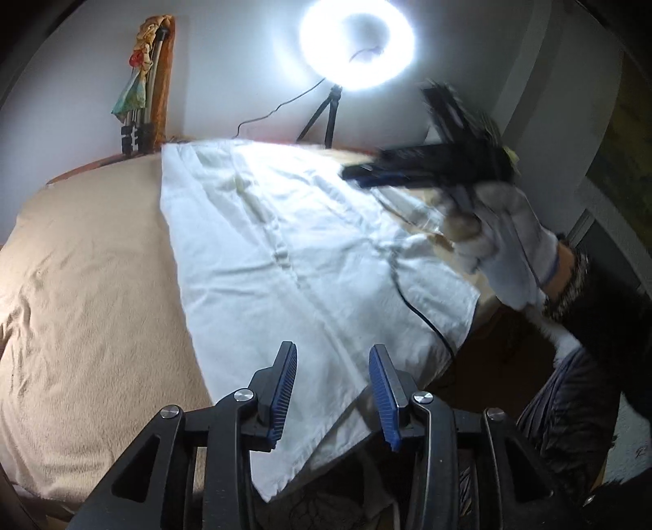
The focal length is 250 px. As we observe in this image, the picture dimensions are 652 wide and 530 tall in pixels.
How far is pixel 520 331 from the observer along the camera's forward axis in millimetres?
683

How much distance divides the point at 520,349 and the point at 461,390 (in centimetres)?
30.1

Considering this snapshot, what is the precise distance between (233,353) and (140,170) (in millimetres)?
412

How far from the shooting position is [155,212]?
273mm

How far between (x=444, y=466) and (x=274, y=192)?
1.253 ft

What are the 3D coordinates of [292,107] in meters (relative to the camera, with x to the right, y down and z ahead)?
(-0.098, -0.471, 0.558)

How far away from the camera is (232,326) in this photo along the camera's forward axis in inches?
7.59

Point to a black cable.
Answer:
(425, 320)

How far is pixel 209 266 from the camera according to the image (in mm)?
228

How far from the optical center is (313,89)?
53.4 centimetres

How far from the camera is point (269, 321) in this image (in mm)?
206

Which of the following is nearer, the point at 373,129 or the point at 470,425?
the point at 470,425

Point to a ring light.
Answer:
[356,42]

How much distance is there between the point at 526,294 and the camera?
197mm

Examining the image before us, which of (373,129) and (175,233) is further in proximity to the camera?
(373,129)

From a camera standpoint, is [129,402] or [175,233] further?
[175,233]

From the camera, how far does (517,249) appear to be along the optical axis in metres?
0.19

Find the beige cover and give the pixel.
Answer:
(82, 285)

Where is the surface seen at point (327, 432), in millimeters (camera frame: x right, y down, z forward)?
(-1, 106, 155)

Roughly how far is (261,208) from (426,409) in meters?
0.31
